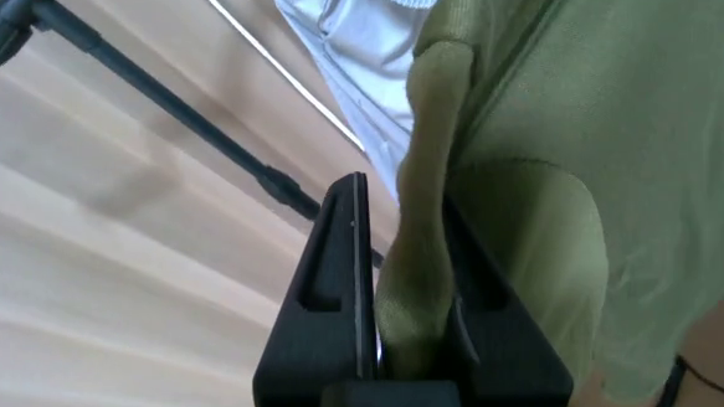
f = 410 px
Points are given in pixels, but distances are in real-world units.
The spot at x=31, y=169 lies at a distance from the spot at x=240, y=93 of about 0.344 m.
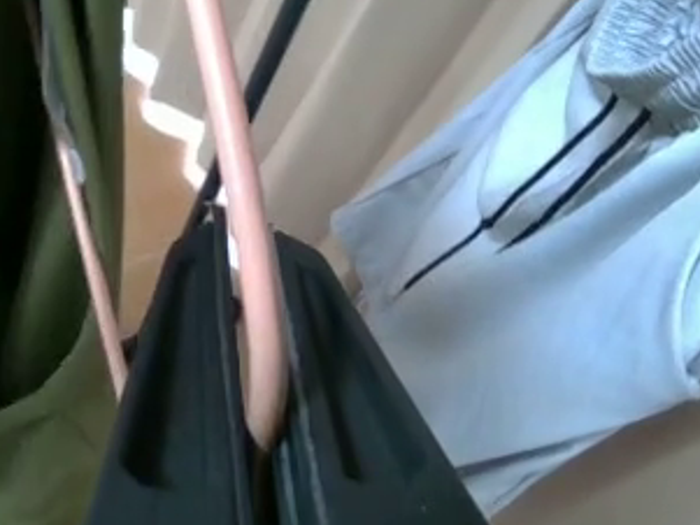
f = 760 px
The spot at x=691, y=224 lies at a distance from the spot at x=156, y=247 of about 1.060 m.
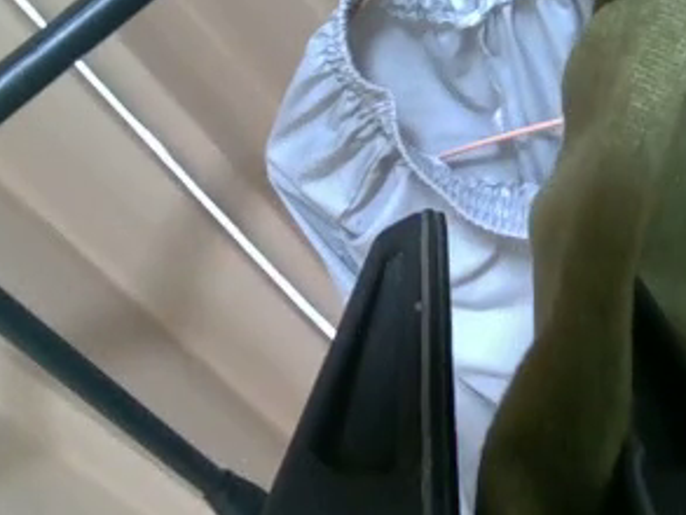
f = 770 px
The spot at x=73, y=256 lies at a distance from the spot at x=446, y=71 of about 0.389 m.
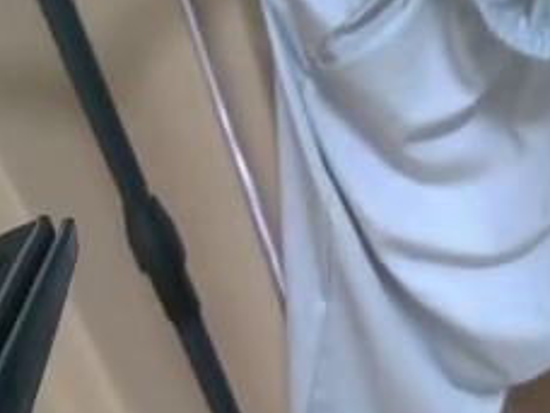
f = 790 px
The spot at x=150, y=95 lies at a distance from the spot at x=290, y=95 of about 0.176 m.
